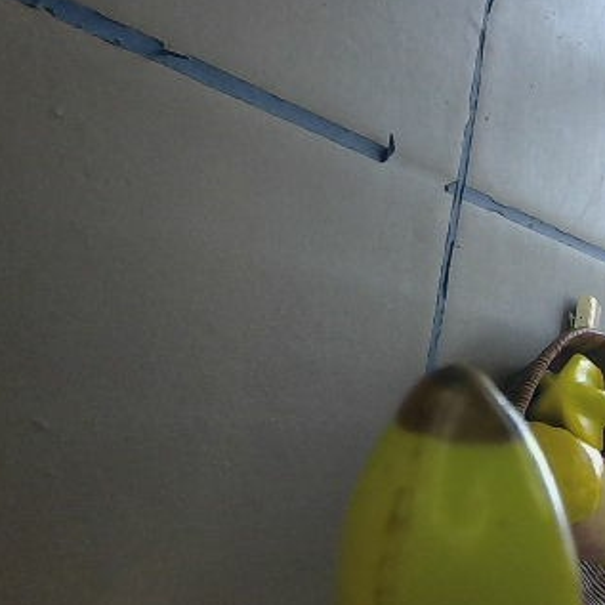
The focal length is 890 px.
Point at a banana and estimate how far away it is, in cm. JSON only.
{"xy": [457, 527], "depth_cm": 14.3}
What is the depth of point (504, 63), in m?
0.650
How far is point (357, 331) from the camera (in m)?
0.521
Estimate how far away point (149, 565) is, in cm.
40.1
